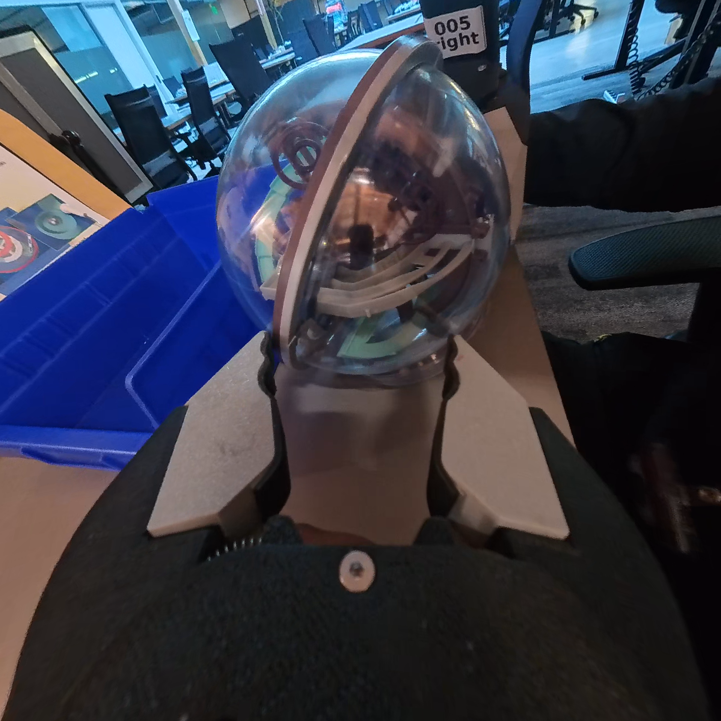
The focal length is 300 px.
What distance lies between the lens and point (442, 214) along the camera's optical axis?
113 millimetres

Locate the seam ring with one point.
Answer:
(335, 187)

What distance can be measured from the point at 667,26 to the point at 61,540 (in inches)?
207.76

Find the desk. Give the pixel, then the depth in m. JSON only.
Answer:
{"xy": [519, 320], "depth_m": 0.228}

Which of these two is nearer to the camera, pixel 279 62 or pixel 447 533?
pixel 447 533

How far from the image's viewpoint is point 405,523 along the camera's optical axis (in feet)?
0.52

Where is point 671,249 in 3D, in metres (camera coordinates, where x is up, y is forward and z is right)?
(0.118, 0.320, 0.330)

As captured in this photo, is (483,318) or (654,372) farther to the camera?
(654,372)

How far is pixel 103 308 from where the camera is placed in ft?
1.00

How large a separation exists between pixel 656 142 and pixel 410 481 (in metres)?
0.36

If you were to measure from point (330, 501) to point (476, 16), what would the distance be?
31.7cm

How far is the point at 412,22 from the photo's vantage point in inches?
83.83

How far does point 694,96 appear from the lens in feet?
0.83

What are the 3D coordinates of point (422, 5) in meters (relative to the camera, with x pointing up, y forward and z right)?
(0.233, 0.198, 0.041)

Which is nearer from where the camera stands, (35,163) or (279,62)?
(35,163)

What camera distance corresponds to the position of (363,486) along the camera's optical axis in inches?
6.95

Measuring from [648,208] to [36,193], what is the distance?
638 mm

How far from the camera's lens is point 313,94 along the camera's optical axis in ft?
0.37

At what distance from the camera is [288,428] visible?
0.712ft

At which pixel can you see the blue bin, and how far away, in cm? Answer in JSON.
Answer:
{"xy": [97, 312], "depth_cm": 29.9}
